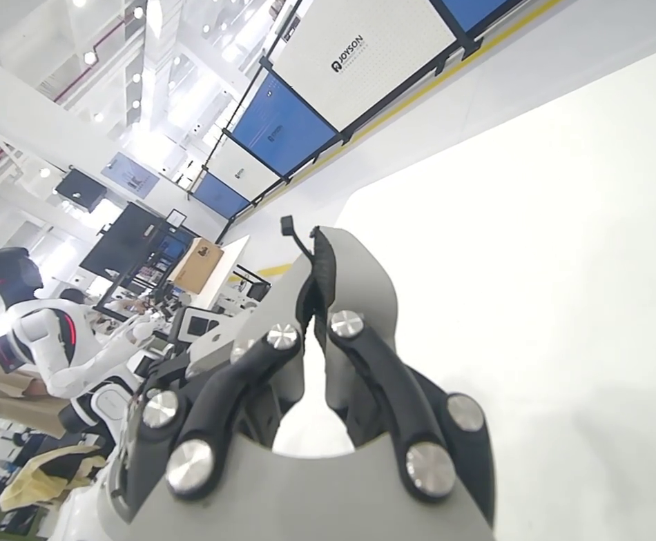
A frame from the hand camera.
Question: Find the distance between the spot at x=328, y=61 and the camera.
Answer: 8.1 feet or so.

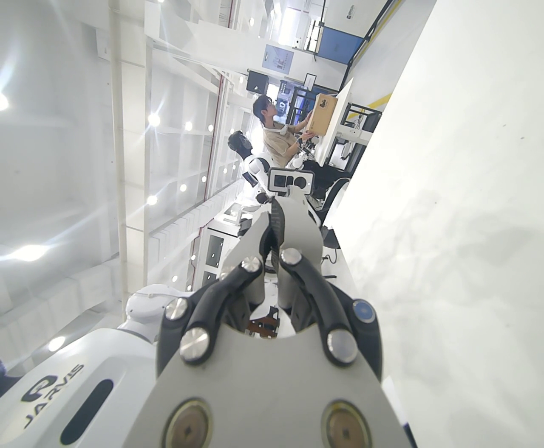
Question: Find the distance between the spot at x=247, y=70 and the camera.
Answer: 11.9 feet or so.

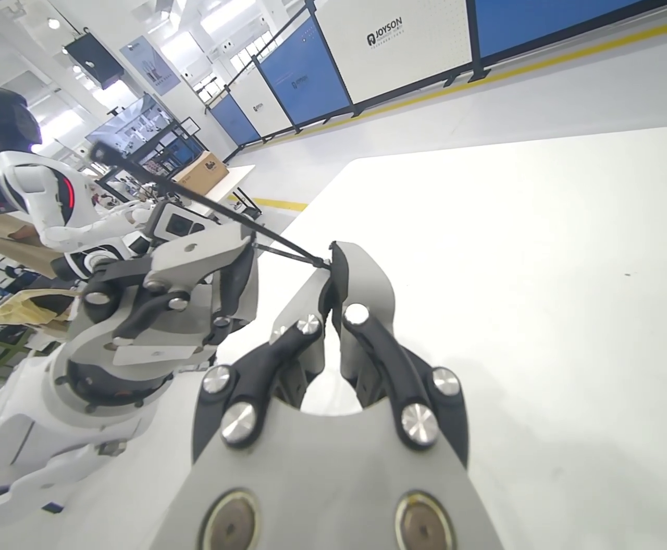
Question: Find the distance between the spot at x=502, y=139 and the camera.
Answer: 4.5 feet or so.

